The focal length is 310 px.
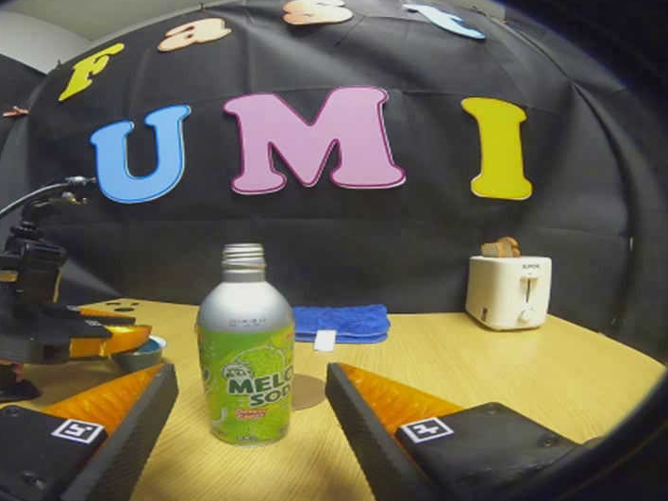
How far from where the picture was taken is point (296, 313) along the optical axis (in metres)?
0.63

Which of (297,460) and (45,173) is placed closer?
(297,460)

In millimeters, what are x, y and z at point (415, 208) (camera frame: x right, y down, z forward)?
(185, -105, 653)

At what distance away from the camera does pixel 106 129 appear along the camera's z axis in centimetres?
59.2

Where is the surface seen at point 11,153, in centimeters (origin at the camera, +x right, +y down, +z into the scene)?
(-106.9, -42.2, 53.3)

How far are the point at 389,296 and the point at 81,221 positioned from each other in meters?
0.85

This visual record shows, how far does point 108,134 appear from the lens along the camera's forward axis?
1.953ft

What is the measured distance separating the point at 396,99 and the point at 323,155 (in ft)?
0.79

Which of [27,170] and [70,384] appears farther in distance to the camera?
[27,170]

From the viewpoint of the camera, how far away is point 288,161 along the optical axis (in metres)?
0.64

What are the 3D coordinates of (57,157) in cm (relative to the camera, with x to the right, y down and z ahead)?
(-82.4, -35.5, 59.7)

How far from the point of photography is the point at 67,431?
50 millimetres

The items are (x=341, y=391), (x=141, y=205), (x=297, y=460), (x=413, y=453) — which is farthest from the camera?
(x=141, y=205)

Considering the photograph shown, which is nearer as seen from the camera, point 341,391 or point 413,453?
point 413,453

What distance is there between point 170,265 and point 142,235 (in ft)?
0.40

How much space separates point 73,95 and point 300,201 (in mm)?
850

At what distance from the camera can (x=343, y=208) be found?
65.5cm

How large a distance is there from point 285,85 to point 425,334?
0.68m

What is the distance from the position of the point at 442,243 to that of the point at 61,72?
137.3cm

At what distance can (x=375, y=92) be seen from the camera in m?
0.61

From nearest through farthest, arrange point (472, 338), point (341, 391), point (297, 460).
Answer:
1. point (341, 391)
2. point (297, 460)
3. point (472, 338)

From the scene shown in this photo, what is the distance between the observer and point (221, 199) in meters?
0.65

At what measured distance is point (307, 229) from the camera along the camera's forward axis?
0.66 meters
